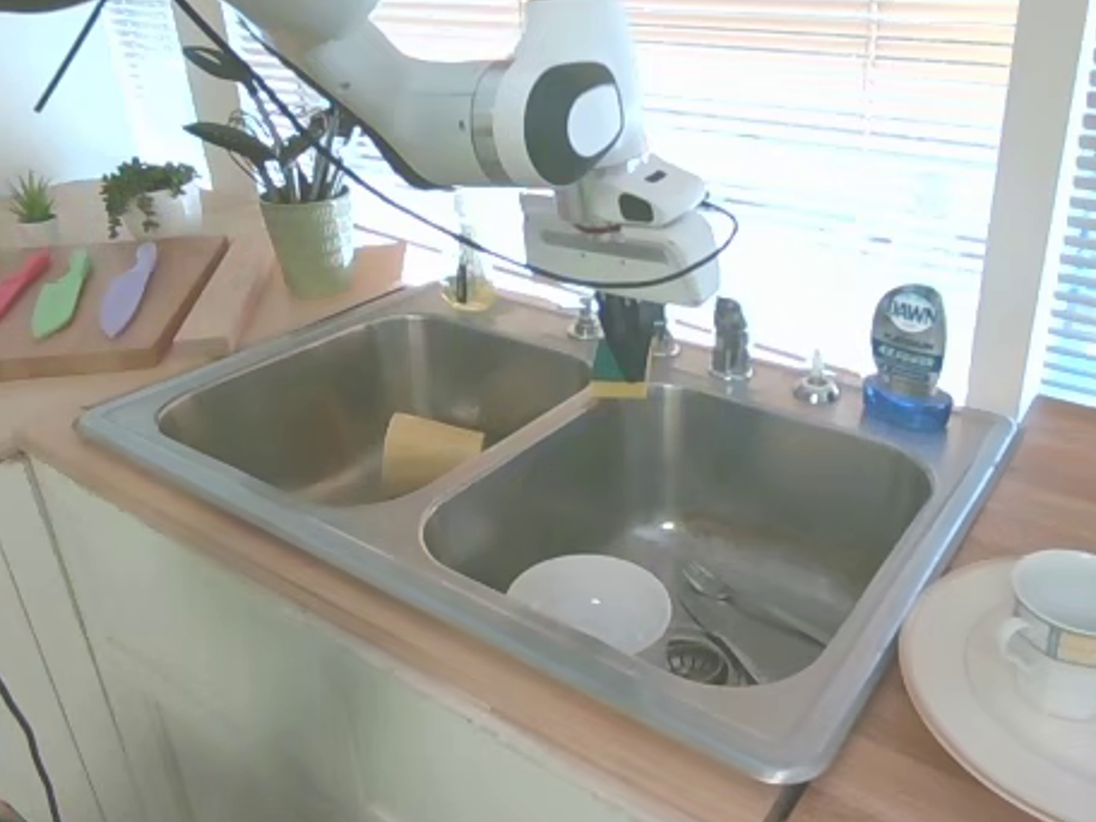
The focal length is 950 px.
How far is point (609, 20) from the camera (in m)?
0.706
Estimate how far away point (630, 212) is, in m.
0.749
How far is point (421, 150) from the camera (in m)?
0.696
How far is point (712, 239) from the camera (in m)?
0.773
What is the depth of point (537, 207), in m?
0.841
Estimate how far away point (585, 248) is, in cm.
82.8
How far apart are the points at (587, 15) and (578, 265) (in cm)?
22.3
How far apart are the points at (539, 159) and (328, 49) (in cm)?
15.2
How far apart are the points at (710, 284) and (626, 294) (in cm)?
8.2
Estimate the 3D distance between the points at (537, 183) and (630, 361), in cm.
24.0
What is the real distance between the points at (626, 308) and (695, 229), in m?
0.112
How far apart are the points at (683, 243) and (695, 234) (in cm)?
1.7
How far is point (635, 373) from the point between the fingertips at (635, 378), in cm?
1.7
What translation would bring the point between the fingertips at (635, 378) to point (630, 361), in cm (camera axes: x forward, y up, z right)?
-2.5, 1.6, -0.5
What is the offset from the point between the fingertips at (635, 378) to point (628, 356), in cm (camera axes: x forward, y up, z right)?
-2.6, 2.0, -0.7
